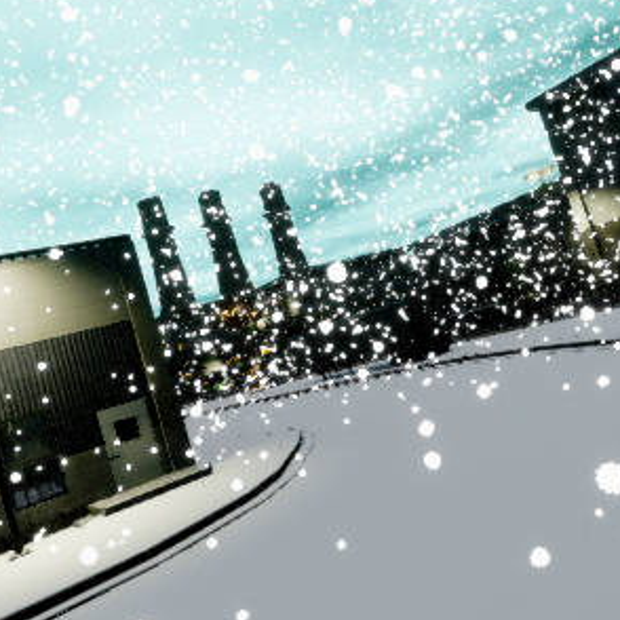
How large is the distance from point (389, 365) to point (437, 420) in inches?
955

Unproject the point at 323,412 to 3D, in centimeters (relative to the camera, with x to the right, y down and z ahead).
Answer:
(73, 446, 3020)

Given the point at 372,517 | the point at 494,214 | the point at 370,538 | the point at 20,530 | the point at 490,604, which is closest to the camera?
the point at 490,604

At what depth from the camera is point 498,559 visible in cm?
796

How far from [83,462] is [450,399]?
11318mm

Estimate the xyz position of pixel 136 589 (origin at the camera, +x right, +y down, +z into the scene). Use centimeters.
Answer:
(-285, 464, 1183)

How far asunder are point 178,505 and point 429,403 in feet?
29.7

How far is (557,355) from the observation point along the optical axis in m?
24.1

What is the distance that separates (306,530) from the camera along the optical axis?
1199cm

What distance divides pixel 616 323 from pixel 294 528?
18.4 metres

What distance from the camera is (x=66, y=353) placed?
68.7 ft

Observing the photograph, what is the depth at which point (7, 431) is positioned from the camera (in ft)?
65.5

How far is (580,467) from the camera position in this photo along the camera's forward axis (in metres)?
10.4

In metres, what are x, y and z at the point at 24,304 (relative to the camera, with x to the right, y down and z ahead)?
(-8.33, -0.21, 20.62)

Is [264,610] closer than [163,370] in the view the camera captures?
Yes

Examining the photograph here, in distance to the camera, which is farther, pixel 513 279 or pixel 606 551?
pixel 513 279

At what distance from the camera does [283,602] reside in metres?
8.93

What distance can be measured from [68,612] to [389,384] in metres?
23.0

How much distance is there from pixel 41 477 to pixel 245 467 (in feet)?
19.2

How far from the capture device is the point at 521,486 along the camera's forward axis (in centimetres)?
1041

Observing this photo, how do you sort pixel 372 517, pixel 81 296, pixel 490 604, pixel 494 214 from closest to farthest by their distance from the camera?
pixel 490 604 < pixel 372 517 < pixel 81 296 < pixel 494 214

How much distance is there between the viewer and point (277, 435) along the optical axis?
24.6m
